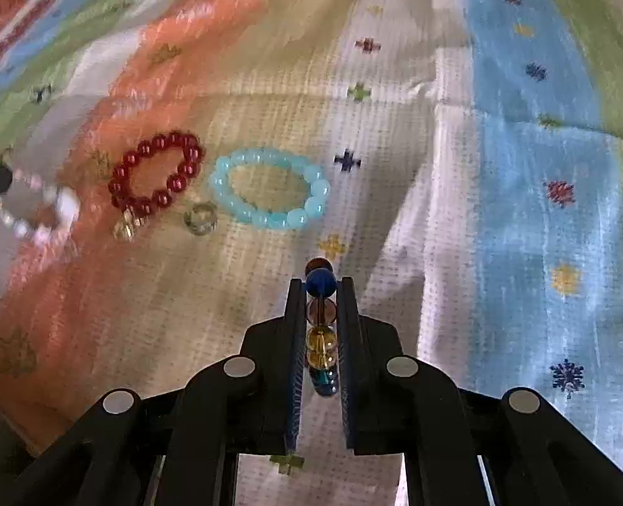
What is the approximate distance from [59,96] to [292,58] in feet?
0.798

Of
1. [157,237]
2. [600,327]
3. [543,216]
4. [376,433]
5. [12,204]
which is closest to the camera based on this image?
[376,433]

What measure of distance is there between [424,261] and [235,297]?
0.105 meters

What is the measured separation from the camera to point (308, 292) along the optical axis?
0.123m

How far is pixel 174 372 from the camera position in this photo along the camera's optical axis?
19.6 cm

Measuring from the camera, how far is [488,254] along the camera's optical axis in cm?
20.4

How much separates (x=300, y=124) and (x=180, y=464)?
0.231m

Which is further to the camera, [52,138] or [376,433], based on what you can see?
[52,138]

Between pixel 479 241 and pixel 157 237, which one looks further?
pixel 157 237

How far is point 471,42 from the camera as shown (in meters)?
0.266

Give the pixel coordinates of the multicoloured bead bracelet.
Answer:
[319,341]

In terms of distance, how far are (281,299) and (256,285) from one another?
0.016 meters

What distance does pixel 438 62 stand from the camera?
25.8 centimetres

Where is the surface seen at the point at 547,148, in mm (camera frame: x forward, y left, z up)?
(224, -161, 66)

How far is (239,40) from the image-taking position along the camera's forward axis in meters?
0.305

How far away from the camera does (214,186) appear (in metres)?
0.242

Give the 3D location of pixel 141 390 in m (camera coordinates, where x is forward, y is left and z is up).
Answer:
(0.192, 0.093, -0.078)

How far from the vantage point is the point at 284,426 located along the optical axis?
2.82 inches
